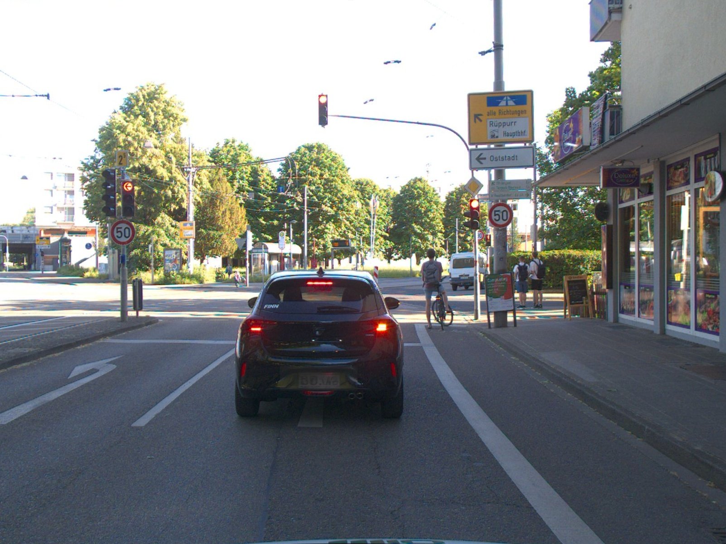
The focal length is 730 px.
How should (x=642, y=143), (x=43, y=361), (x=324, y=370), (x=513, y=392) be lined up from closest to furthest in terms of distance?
(x=324, y=370) < (x=513, y=392) < (x=43, y=361) < (x=642, y=143)

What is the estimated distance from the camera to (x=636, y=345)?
12.0 metres

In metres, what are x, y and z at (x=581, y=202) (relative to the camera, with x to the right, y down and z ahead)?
(12.01, -3.63, 40.60)

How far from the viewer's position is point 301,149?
247 ft

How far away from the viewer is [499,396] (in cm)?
872

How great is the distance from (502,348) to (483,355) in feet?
4.35

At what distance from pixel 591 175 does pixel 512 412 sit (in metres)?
10.4

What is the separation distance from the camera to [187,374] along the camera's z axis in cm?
1013

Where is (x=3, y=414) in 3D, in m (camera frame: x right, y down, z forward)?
(-3.59, 1.36, 7.26)

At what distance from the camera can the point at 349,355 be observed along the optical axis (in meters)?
6.90

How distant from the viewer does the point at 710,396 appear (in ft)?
25.1

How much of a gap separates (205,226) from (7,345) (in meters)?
50.6

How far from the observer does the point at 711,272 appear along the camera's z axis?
1258cm

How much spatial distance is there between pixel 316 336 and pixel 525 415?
2.36 metres

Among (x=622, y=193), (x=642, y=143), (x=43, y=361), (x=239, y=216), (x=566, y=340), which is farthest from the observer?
(x=239, y=216)

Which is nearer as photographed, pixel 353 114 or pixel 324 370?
pixel 324 370

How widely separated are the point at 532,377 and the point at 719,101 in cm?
404

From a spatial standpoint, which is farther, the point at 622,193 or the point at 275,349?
the point at 622,193

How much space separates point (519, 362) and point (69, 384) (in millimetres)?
6587

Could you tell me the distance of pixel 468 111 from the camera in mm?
17385

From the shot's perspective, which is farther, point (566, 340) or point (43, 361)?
point (566, 340)

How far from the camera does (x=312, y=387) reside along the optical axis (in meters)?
6.85

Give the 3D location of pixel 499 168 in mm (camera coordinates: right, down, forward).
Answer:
(3253, -2362, 17566)
